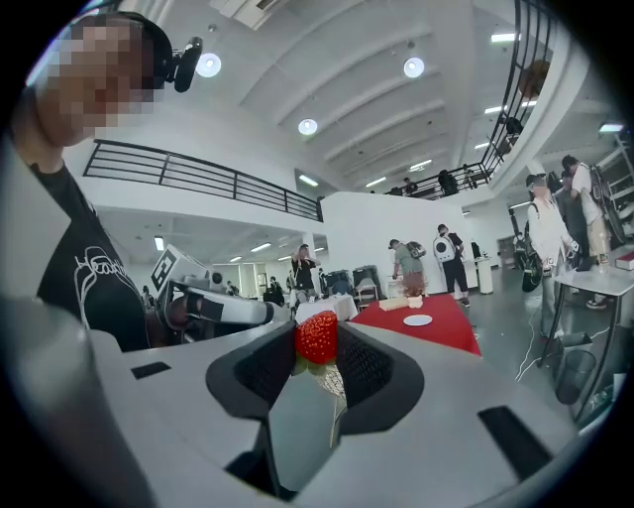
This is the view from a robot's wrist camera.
nearer the camera, the plate at <419, 320> or the spot at <243, 134>: The plate at <419, 320>
closest to lens, the strawberry at <315, 338> or the spot at <257, 190>: The strawberry at <315, 338>
estimated depth of the spot at <243, 196>: 3.15 metres
closest to lens, the spot at <316, 145> or the spot at <304, 326>: The spot at <304, 326>
